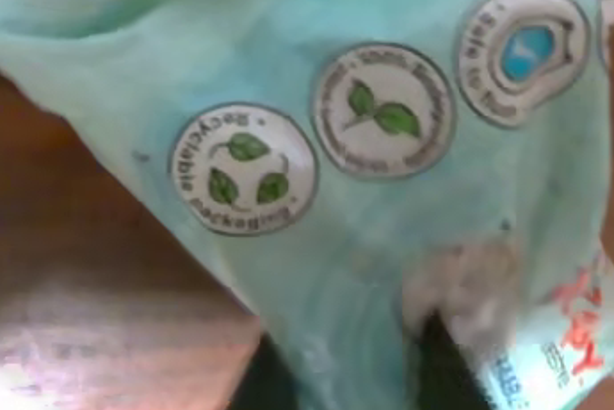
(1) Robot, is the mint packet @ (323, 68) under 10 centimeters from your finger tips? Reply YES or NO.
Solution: YES
